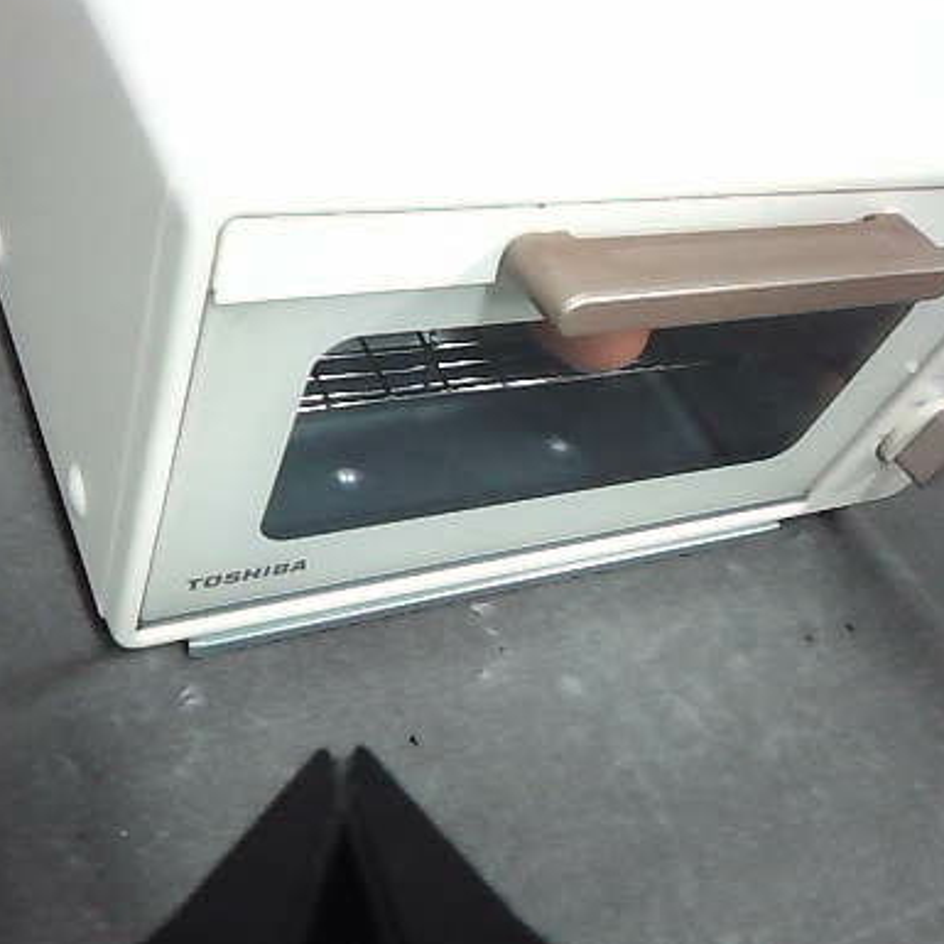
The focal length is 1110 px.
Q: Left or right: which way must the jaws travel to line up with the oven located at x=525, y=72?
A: Right
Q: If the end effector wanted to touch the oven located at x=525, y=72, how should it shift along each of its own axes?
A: Right 1.8 in, up 3.0 in, forward 7.9 in
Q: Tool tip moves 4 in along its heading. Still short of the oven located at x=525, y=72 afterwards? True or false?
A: True
